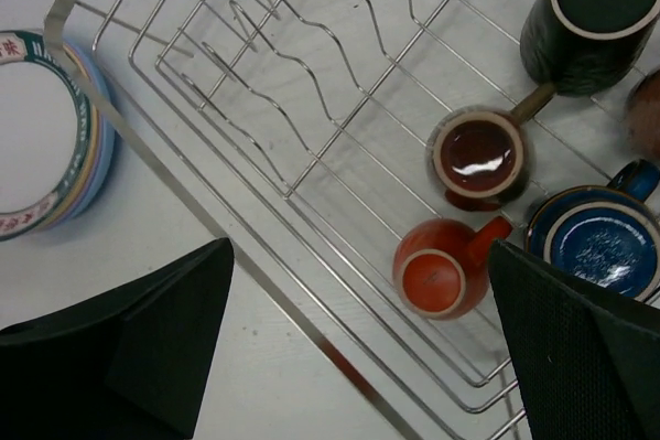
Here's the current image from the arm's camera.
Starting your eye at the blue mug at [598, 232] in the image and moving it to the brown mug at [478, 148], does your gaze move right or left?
left
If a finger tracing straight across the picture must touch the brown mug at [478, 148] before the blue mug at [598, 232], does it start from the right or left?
left
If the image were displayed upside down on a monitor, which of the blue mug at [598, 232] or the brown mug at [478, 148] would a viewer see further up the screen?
the blue mug
